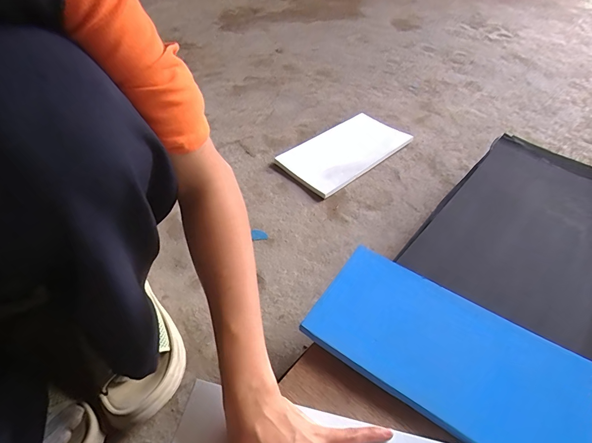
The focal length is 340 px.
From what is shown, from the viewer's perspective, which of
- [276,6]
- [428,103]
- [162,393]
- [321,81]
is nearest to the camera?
[162,393]

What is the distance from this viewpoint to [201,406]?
32.2 centimetres

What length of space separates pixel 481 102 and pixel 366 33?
1.866ft

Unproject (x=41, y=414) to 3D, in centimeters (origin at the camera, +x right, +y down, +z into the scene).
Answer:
(-26.3, 19.9, 35.1)

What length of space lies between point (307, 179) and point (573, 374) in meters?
0.50

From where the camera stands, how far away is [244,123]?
0.85 metres

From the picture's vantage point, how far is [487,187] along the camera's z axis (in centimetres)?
58.2

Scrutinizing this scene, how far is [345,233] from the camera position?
0.60 m

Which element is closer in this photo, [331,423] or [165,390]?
[331,423]

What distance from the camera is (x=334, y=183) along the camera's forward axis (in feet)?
2.20

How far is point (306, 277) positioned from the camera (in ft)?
1.78

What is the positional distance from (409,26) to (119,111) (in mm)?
1394

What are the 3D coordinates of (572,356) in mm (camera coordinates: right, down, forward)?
(299, 146, 367)

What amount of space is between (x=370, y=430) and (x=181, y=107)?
0.32 m

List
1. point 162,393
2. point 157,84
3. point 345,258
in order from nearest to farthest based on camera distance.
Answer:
point 157,84 → point 162,393 → point 345,258

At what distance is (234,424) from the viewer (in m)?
0.28

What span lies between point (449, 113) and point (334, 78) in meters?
0.35

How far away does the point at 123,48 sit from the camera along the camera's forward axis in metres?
0.21

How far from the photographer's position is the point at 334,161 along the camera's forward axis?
72.3 cm

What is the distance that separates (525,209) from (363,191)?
10.78 inches

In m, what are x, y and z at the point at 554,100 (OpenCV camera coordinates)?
(0.701, -0.329, 0.921)

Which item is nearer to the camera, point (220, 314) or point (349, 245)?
point (220, 314)

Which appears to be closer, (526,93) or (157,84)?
(157,84)
